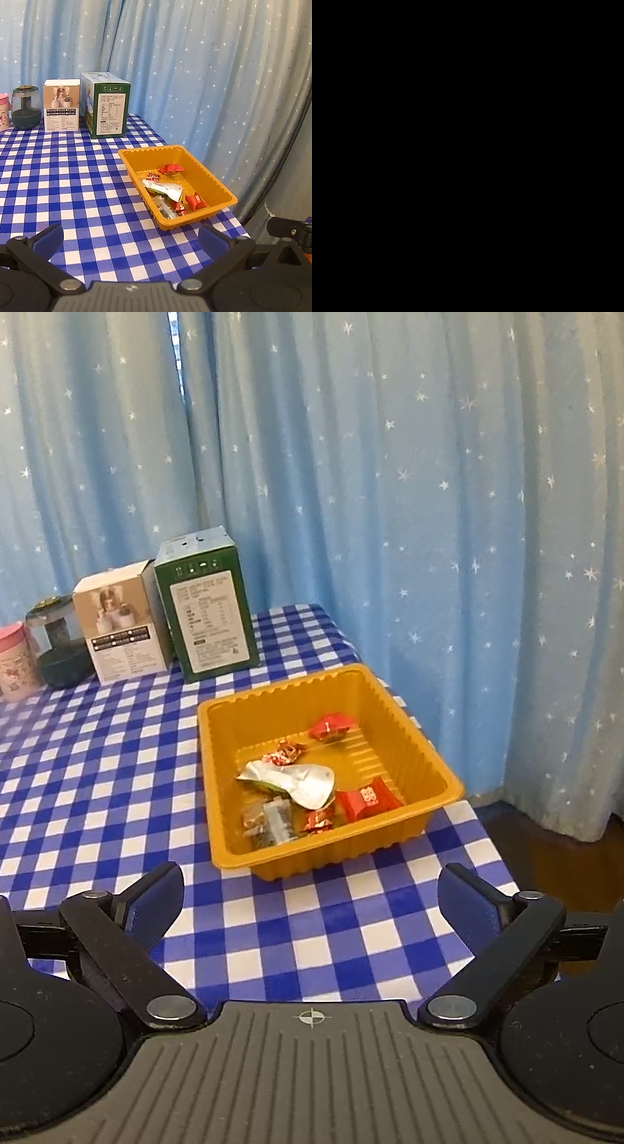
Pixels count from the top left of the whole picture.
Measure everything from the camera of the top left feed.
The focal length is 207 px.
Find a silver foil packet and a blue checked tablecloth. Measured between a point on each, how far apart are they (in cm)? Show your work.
Silver foil packet: pixel (168, 191), depth ≈ 49.2 cm
Blue checked tablecloth: pixel (25, 189), depth ≈ 46.8 cm
Offset in the image plane ≈ 35.4 cm
Depth offset = 49.2 − 46.8 = 2.4 cm
Total distance = √(offset in the image plane² + depth offset²) = √(35.4² + 2.4²) = 35.5 cm
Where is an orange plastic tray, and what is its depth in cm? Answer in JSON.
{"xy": [215, 179], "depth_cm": 49.5}
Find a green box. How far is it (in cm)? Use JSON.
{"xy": [106, 108], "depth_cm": 66.3}
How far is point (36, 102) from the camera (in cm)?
71.7
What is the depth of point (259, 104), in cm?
94.7
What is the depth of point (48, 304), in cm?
4.8
